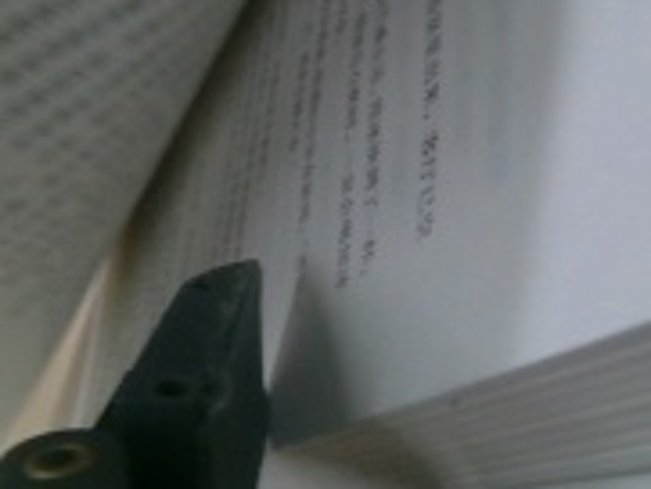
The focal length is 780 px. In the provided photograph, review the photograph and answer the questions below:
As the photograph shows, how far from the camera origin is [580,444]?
0.249 ft

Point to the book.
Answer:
(595, 203)

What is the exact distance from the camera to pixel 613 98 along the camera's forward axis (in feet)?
0.263

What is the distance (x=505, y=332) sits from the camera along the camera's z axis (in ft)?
0.270

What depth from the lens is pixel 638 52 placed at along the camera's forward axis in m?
0.080

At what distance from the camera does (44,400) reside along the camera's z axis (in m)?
0.243

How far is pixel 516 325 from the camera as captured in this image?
3.22 inches
